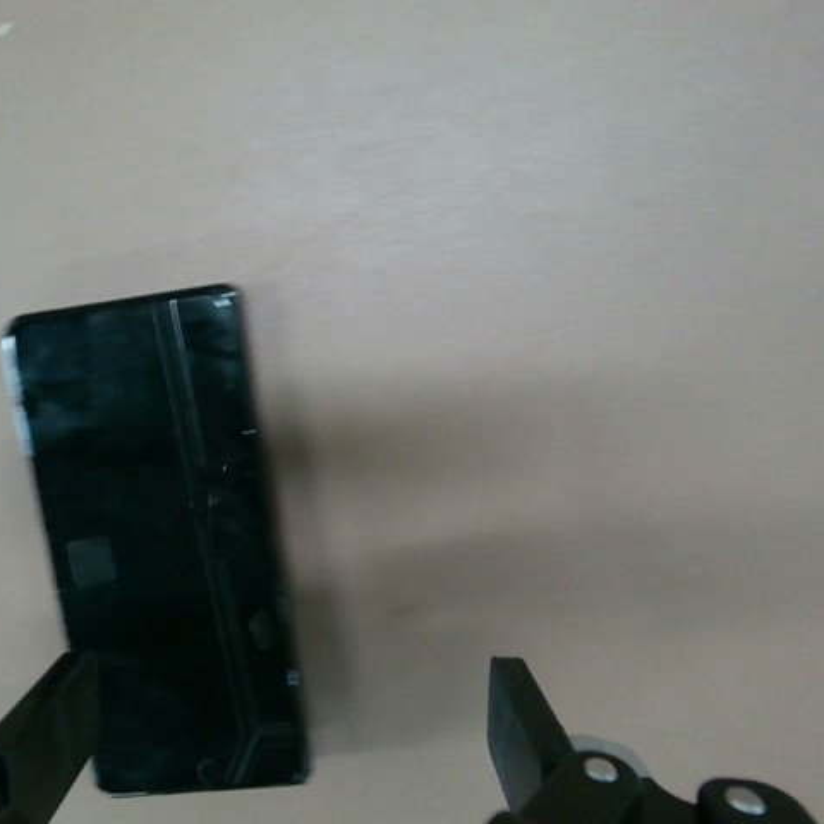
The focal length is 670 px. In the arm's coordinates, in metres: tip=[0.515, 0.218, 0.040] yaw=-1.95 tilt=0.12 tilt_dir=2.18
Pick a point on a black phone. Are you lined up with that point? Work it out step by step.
Black phone: pixel (134, 404)
Where the gripper would land: (314, 585)
Offset right in the picture: about -0.050 m
Offset up in the picture: about 0.062 m
Picture right, in the arm's axes = (cos(yaw), sin(yaw)) = (cos(-1.95), sin(-1.95)) = (-0.370, -0.929)
Picture up, in the arm's axes = (-sin(yaw), cos(yaw)) = (0.929, -0.370)
Move = offset right * picture right + offset up * picture up = -0.050 * (-0.370, -0.929) + 0.062 * (0.929, -0.370) = (0.076, 0.024) m
Goal = tip + move = (0.515, 0.218) + (0.076, 0.024) = (0.591, 0.242) m
Distance to move = sqrt(0.076^2 + 0.024^2) = 0.080 m
Lined up (within 0.02 m)? 0.080 >= 0.02, so no
